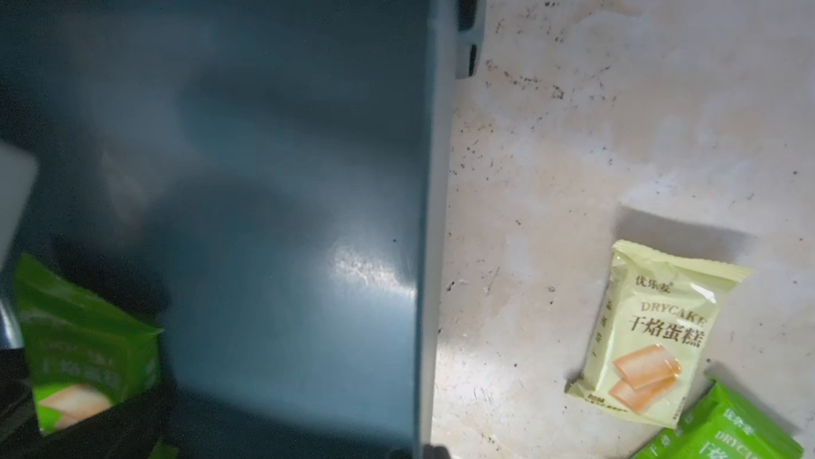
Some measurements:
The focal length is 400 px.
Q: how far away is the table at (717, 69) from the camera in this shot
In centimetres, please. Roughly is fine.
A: 16 cm
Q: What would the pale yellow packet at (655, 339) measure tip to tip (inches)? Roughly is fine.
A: 3 in
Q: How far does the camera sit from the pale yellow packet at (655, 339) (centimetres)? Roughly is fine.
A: 18 cm
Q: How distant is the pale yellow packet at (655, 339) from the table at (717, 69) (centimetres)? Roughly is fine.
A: 11 cm
